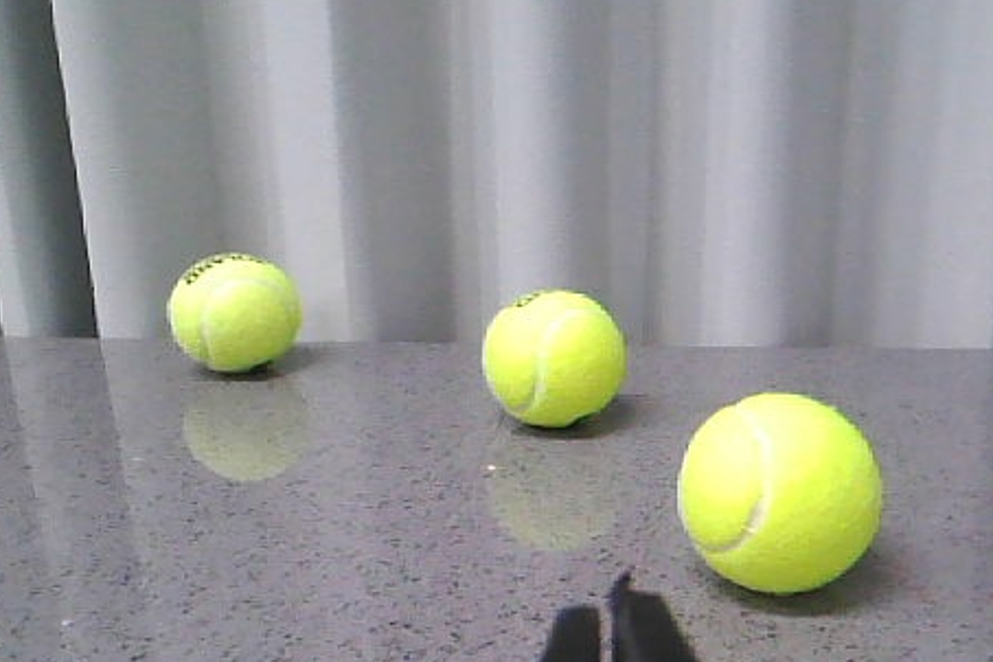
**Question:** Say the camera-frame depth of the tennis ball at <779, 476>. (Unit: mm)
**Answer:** Roughly 331 millimeters from the viewpoint.

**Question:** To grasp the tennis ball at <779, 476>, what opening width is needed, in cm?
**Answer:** 6 centimeters, roughly.

